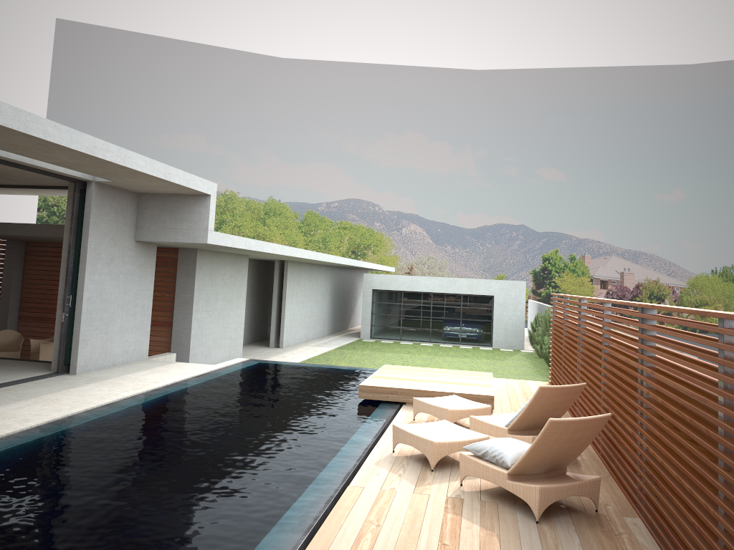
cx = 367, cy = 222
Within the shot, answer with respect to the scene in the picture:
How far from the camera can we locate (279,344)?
2213 cm

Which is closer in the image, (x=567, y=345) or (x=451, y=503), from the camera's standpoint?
(x=451, y=503)

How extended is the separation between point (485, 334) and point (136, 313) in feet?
55.9

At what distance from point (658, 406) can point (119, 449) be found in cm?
505

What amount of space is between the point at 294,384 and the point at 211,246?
13.2 feet

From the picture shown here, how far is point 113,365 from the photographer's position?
11604mm

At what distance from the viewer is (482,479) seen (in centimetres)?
598

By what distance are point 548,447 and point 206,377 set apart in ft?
24.0

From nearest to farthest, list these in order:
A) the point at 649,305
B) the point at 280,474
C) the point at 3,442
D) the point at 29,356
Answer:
1. the point at 649,305
2. the point at 280,474
3. the point at 3,442
4. the point at 29,356

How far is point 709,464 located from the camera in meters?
3.64

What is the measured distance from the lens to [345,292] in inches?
1217

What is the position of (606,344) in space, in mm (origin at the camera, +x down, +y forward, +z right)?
(1389, 7150, 2706)

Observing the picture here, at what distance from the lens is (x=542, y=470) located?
5379 mm

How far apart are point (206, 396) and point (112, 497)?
4294 millimetres

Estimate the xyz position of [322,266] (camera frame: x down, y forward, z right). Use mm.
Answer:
(1832, 26246, -1856)

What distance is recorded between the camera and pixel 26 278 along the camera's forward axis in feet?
52.3

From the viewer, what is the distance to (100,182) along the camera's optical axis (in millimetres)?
11037

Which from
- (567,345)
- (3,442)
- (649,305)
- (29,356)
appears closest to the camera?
(649,305)

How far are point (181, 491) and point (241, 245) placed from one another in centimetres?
851

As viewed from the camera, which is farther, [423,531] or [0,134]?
[0,134]

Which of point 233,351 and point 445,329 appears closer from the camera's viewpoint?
point 233,351

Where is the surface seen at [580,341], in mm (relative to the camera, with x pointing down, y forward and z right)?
(1620, 8591, 2902)

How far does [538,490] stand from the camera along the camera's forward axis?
4.93 meters
